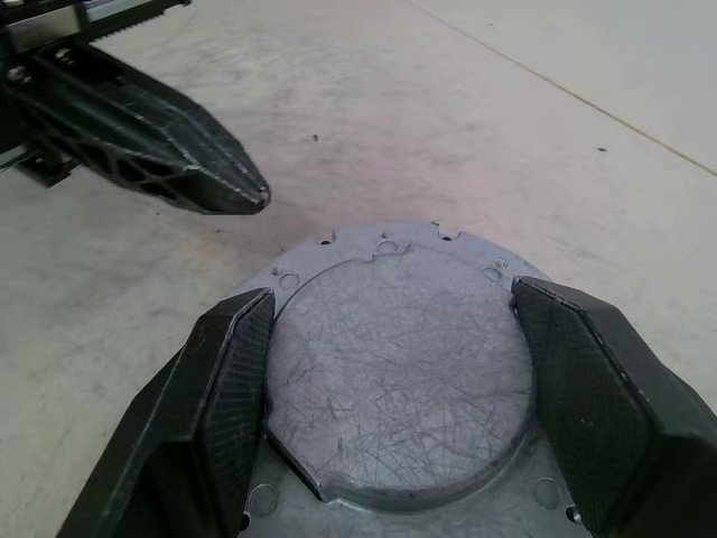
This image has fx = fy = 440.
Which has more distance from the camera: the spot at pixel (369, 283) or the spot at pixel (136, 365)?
spot at pixel (136, 365)

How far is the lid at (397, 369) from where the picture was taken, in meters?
0.089

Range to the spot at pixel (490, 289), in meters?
0.102

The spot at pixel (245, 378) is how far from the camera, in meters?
0.077

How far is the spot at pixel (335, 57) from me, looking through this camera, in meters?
0.293

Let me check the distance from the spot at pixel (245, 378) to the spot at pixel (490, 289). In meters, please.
0.058

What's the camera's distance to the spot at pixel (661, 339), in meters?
0.148

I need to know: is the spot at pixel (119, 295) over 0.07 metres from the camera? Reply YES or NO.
YES

